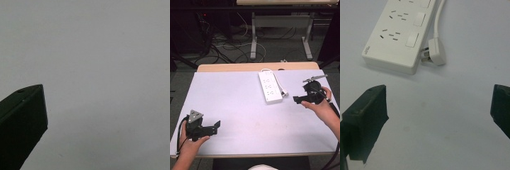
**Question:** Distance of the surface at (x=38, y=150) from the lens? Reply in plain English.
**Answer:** It's 6.4 inches away.

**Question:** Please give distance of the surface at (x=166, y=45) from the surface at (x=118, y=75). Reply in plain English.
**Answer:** Roughly 3.3 inches.

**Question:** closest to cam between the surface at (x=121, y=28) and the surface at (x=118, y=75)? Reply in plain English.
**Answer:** Pretty sure it's the surface at (x=118, y=75).

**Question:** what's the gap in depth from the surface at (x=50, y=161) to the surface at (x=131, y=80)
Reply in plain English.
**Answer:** My estimate is 1.6 inches.

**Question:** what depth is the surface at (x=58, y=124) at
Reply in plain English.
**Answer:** About 6.9 inches.

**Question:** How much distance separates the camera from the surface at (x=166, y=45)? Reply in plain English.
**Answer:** Close to 8.7 inches.

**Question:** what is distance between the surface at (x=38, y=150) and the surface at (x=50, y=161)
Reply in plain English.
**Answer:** Around 0.6 inches, point to point.

